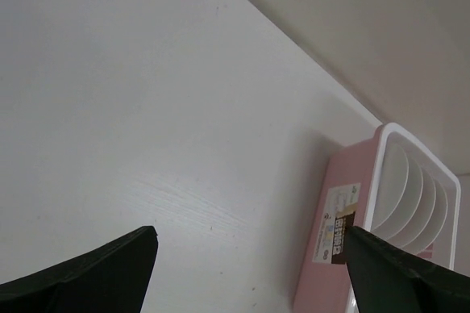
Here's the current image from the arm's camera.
Tell me whether the pink plastic dish rack at column 325, row 302 is left or right of the end effector.
(a) left (b) right
Answer: (b) right
Along the gripper's pointing direction, would the pink plastic dish rack at column 325, row 302 lie beyond a 8.1 cm advance?
(a) Yes (b) No
Answer: (a) Yes
